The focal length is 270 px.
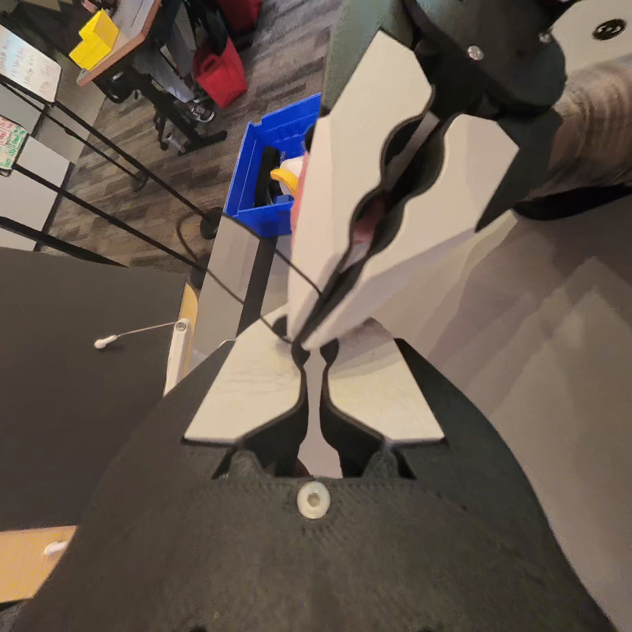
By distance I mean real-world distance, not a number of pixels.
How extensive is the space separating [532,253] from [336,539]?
0.42m

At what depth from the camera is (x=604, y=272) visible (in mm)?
303

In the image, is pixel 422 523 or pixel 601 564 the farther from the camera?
pixel 601 564

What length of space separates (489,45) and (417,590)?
0.503ft

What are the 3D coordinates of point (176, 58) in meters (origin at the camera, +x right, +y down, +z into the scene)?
(-1.161, -2.142, 2.202)

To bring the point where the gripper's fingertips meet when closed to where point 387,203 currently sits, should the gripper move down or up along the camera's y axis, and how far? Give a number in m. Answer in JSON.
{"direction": "up", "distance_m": 0.042}

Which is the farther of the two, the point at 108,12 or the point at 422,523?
the point at 108,12

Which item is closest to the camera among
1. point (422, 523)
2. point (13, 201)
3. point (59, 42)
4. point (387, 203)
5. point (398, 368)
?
point (422, 523)

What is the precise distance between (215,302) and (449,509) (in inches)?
23.25

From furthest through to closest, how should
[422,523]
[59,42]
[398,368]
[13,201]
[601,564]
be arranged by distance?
[13,201] > [59,42] > [601,564] > [398,368] > [422,523]

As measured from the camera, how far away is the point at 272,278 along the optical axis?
1.727 feet

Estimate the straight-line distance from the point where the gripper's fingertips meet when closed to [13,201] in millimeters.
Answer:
4783

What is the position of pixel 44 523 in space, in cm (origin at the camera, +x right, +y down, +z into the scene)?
(-26.6, 20.3, 26.0)

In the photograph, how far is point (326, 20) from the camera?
1.97 metres

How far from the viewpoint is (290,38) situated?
212.2cm

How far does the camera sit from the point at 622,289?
11.52 inches

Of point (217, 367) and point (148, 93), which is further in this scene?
point (148, 93)

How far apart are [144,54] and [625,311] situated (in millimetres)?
2886

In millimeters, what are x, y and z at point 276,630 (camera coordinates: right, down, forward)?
(-5, 43, 36)

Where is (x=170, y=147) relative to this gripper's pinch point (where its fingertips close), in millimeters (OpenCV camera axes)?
(-1389, -1601, 2391)

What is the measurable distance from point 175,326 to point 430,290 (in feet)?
1.14

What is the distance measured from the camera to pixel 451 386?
0.08 meters

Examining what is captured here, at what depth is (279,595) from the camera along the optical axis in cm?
3.9

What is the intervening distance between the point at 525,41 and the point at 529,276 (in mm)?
308

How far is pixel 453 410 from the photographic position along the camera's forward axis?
6.9 centimetres

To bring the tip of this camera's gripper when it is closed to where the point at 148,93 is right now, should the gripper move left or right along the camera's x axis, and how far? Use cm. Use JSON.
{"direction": "left", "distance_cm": 118.5}

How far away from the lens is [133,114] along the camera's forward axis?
3234mm
